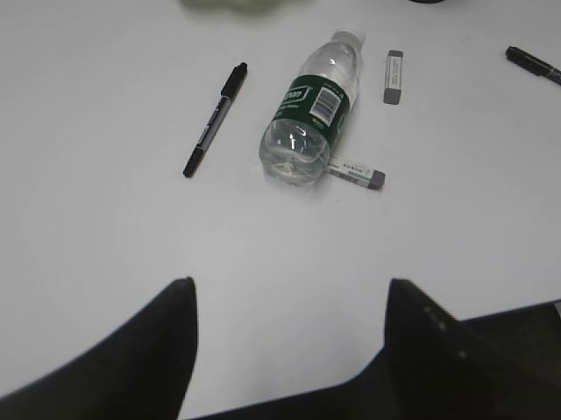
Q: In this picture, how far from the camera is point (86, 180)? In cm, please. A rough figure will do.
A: 38 centimetres.
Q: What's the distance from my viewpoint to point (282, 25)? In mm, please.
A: 480 millimetres.
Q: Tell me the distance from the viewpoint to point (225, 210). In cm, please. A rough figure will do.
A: 37 centimetres.
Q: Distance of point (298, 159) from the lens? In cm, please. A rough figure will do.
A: 35 centimetres.
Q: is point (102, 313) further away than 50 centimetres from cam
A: No.
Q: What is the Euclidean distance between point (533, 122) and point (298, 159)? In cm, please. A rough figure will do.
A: 25 centimetres.
